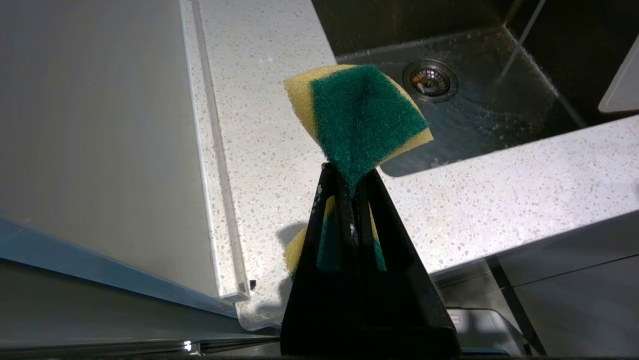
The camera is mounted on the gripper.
Report the point-to-point distance between the surface at (x=353, y=58) and the surface at (x=439, y=146).
(1) 81 centimetres
(2) 139 centimetres
(3) 47 centimetres
(4) 27 centimetres
=> (4) 27 centimetres
Depth estimate for the surface at (x=353, y=58), please.
(1) 43 centimetres
(2) 70 centimetres
(3) 182 centimetres
(4) 113 centimetres
=> (2) 70 centimetres
Give the depth of the surface at (x=439, y=146) relative to the camera.
(1) 40 centimetres
(2) 60 centimetres
(3) 133 centimetres
(4) 89 centimetres
=> (2) 60 centimetres
